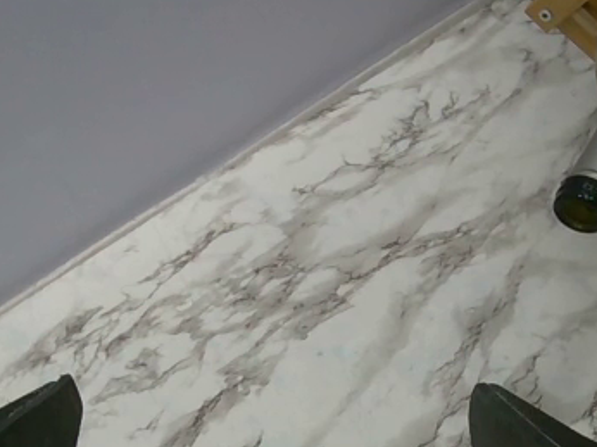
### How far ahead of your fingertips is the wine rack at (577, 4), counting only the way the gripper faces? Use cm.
28.6

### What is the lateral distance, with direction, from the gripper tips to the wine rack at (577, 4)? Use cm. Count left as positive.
-15.7

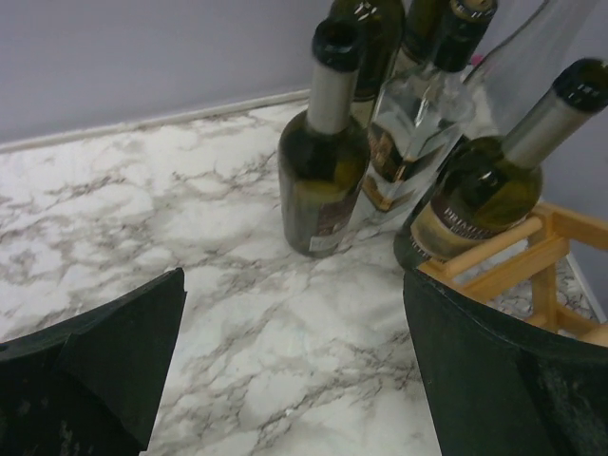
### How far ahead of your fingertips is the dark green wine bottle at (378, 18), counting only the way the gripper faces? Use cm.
27.0

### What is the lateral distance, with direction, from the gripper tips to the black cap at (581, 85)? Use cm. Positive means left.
-14.8

